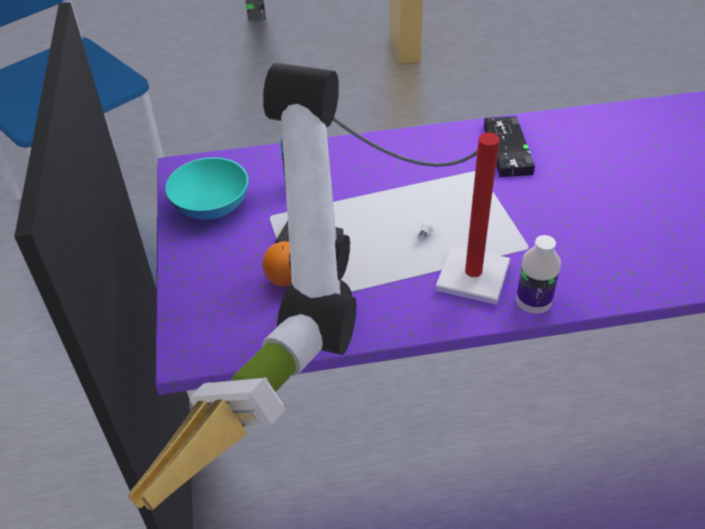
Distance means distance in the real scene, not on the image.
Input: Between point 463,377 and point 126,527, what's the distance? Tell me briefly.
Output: Just about 0.95 meters.
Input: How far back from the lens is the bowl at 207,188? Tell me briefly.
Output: About 1.51 meters.
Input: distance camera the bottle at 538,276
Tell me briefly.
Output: About 1.22 meters from the camera.
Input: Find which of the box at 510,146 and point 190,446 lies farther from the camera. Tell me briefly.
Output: The box at 510,146 is the more distant one.
